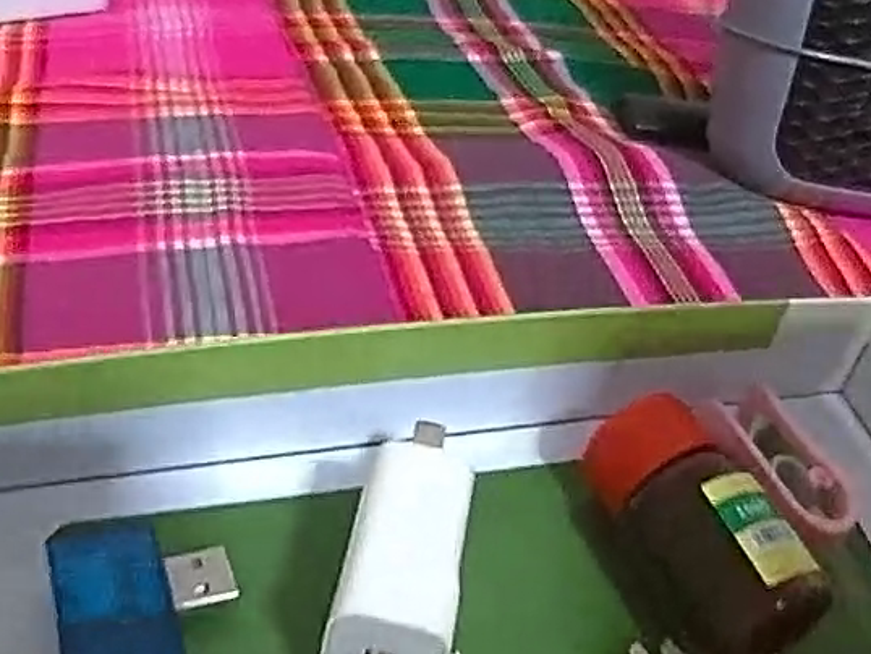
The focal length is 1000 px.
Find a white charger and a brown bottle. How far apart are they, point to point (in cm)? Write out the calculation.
White charger: pixel (386, 643), depth ~ 16.1 cm
Brown bottle: pixel (745, 591), depth ~ 16.8 cm
Gap across the image ~ 6.6 cm
Depth gap = 16.8 - 16.1 = 0.7 cm
Total distance = sqrt(gap across the image**2 + depth gap**2) = sqrt(6.6**2 + 0.7**2) = 6.6 cm
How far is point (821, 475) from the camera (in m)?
0.208
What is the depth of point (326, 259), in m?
0.268
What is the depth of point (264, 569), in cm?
19.8
